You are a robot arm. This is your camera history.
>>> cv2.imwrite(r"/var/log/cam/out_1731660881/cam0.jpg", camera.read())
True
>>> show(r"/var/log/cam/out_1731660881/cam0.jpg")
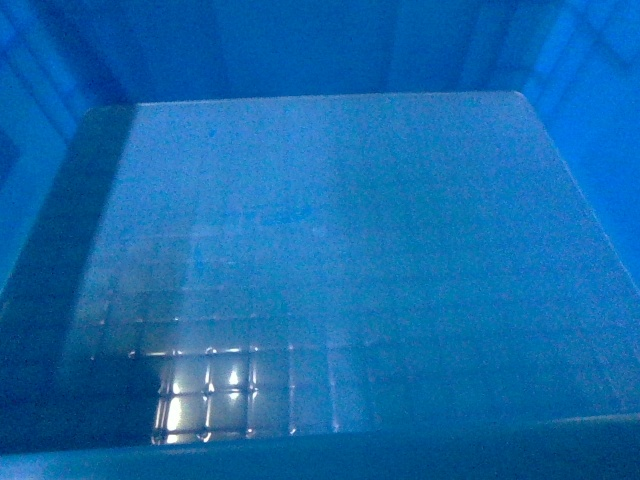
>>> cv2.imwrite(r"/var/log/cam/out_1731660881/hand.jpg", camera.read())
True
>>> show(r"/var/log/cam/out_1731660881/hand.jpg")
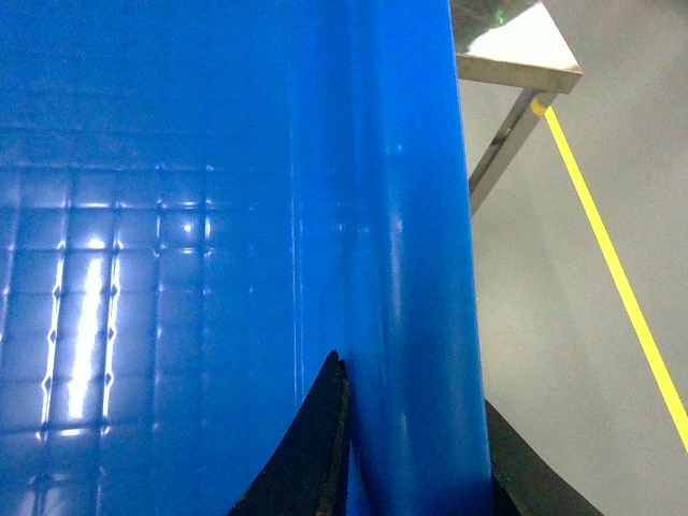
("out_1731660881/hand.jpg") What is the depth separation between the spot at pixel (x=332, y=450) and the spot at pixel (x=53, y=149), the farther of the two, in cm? 15.4
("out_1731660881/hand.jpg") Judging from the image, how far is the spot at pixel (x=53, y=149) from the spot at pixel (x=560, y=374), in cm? 124.4
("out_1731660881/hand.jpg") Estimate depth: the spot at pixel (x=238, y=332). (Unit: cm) 21.0
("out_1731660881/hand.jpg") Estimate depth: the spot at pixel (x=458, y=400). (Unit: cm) 6.5
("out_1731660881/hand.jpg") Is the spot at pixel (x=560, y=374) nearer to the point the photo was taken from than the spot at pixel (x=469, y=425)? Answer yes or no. no
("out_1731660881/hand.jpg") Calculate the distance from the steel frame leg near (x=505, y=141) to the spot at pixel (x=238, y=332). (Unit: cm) 65.7
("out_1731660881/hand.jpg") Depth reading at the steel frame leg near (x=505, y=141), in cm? 73.1
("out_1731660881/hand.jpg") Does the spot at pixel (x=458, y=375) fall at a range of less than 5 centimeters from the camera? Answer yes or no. no
